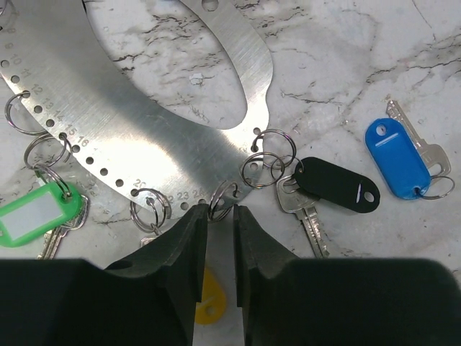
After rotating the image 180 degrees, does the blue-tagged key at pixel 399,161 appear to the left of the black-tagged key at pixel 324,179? yes
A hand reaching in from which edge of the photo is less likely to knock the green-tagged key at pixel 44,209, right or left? right
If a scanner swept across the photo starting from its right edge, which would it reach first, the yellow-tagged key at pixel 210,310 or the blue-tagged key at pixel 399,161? the blue-tagged key
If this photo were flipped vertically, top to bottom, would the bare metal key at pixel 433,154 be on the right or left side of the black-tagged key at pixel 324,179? right
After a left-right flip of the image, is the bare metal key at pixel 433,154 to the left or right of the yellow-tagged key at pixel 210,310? left
